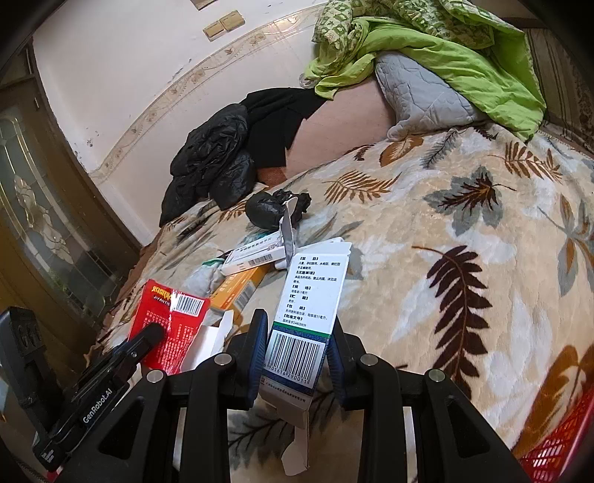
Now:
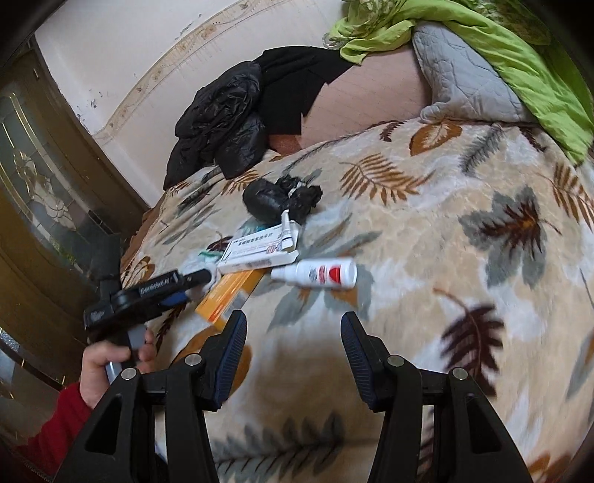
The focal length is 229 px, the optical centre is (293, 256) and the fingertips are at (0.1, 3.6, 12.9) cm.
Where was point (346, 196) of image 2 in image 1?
[330, 204]
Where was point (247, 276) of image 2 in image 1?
[253, 271]
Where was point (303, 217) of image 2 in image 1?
[296, 222]
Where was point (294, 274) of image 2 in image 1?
[295, 260]
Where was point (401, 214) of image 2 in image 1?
[377, 207]
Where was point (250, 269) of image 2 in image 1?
[255, 267]
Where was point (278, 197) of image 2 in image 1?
[275, 204]
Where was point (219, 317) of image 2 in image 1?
[231, 304]
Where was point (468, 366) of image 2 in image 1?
[455, 288]
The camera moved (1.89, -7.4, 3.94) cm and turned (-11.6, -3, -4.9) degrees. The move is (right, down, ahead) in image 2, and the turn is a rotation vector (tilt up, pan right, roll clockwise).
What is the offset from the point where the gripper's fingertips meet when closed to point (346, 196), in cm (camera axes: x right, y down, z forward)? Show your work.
Same point in image 1: (330, 204)
Lens distortion: small
Corrected for the turn = (330, 204) rotated by (11.6, 3, 4.9) degrees = (352, 156)
Disparity in y = 156 - 196 = -40 px
Pixels from centre = 156 - 256 = -100 px
Depth = (focal length * move down - pixels from centre * move ahead) / disparity = (229 * (-7.4) - (-100) * 3.94) / (-40) = (-1694.6 - (-394)) / (-40) = -1300.6 / (-40) = 32.5 cm
Right of the camera: about 8.0 cm
Down from the camera: about -8.9 cm
Offset = (right, down, depth) - fingertips = (8.0, -8.9, 32.5) - (0.1, 3.6, 12.9) = (7.9, -12.5, 19.6) cm
Between the fingers? no
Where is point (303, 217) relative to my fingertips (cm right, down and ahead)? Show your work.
Same point in image 1: (296, 222)
Lens distortion: small
Corrected for the turn = (296, 222) rotated by (11.6, 3, 4.9) degrees = (314, 173)
Disparity in y = 173 - 217 = -44 px
Pixels from centre = 173 - 256 = -83 px
Depth = (focal length * move down - pixels from centre * move ahead) / disparity = (229 * (-7.4) - (-83) * 3.94) / (-44) = (-1694.6 - (-327.02)) / (-44) = -1367.58 / (-44) = 31.1 cm
Right of the camera = (x - centre x) * depth / focal length = (303 - 293) * 31.1 / 229 = 1.4 cm
Down from the camera = (y - centre y) * depth / focal length = (217 - 256) * 31.1 / 229 = -5.3 cm
Offset = (right, down, depth) - fingertips = (1.4, -5.3, 31.1) - (0.1, 3.6, 12.9) = (1.3, -8.9, 18.2) cm
Between the fingers? no
